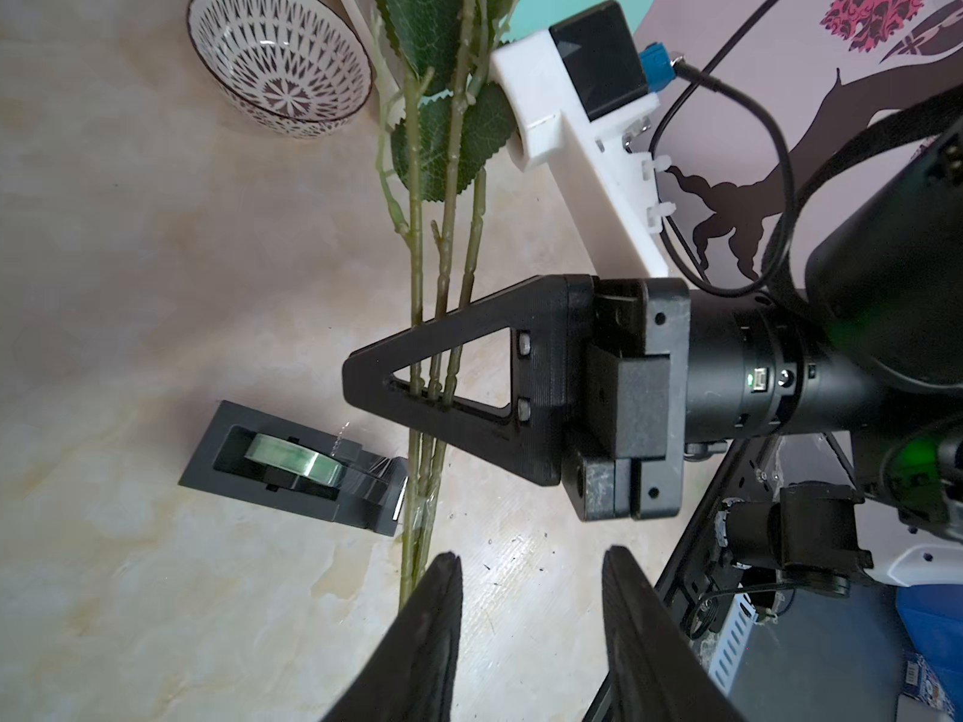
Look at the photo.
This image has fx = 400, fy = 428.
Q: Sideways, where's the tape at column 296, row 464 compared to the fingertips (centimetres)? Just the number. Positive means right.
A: -12.4
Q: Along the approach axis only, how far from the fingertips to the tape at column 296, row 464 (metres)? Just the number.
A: 0.105
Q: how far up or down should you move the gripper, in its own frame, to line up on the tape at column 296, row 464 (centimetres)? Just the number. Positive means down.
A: 6.3
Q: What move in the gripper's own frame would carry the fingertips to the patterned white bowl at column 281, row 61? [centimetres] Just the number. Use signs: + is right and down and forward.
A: -19.8, -13.4, 32.5
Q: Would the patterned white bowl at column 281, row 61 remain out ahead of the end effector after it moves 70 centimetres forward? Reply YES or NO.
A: NO
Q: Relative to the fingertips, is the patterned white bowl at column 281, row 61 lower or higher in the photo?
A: higher
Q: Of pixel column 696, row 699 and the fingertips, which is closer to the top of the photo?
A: the fingertips
